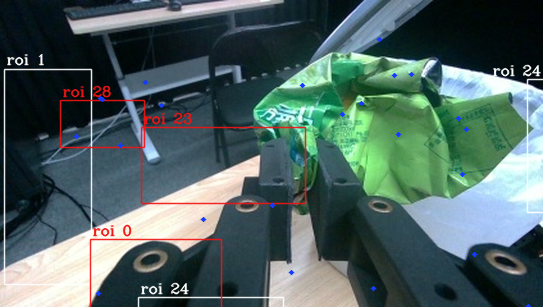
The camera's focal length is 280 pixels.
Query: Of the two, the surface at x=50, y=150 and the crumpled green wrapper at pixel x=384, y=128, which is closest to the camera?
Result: the crumpled green wrapper at pixel x=384, y=128
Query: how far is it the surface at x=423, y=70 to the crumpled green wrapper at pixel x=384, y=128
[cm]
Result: 3.2 cm
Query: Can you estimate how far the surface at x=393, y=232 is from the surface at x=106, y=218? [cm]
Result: 148.1 cm
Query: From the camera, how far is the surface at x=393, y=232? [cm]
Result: 6.3 cm
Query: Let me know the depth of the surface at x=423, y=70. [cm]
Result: 13.1 cm
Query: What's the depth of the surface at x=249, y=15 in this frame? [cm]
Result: 198.4 cm
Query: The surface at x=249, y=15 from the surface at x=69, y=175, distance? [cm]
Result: 153.6 cm
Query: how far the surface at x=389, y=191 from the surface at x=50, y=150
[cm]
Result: 211.9 cm
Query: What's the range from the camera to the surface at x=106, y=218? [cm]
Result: 128.3 cm
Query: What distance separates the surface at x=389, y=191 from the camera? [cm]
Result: 12.9 cm
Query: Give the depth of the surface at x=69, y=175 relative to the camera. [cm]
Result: 152.9 cm
